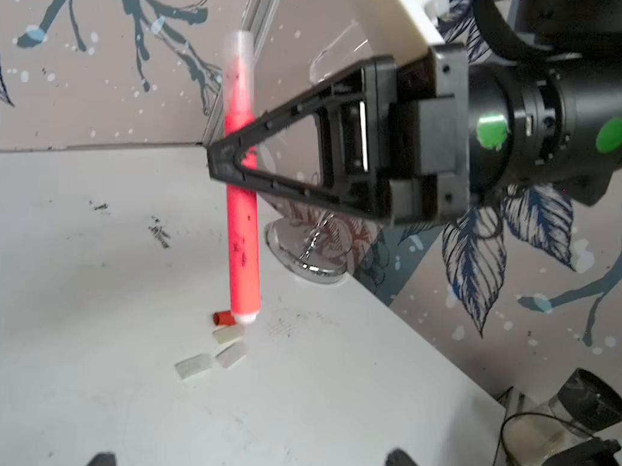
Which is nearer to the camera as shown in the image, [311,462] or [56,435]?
[56,435]

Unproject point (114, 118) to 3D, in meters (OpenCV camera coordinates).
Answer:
(-0.357, -0.194, 0.684)

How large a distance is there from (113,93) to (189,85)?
167mm

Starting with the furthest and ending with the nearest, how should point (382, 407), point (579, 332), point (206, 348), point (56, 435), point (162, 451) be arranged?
1. point (579, 332)
2. point (382, 407)
3. point (206, 348)
4. point (162, 451)
5. point (56, 435)

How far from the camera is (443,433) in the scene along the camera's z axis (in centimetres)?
53.3

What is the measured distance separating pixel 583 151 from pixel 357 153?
0.341 feet

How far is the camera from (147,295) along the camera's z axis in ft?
1.476

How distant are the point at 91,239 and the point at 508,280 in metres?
0.610

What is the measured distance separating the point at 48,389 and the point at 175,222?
31.0cm

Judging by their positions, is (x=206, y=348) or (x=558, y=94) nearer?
(x=558, y=94)

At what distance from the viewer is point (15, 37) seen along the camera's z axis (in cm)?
49.5

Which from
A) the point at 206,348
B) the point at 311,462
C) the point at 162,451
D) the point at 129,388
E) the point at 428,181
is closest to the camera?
the point at 428,181

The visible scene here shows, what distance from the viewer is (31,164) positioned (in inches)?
20.57

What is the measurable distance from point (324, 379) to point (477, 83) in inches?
14.96

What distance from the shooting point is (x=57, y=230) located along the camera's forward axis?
1.487 ft

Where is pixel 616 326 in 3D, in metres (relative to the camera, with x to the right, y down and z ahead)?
(0.406, 0.119, 0.622)

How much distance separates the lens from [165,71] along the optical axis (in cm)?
72.1

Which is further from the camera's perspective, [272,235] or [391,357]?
[272,235]

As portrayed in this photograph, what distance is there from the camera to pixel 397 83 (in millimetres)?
183

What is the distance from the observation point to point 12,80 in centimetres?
51.8

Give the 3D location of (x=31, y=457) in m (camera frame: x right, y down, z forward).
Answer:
(-0.208, 0.157, 0.269)

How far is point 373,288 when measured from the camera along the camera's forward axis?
0.793 meters

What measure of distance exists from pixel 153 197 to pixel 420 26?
0.520 m
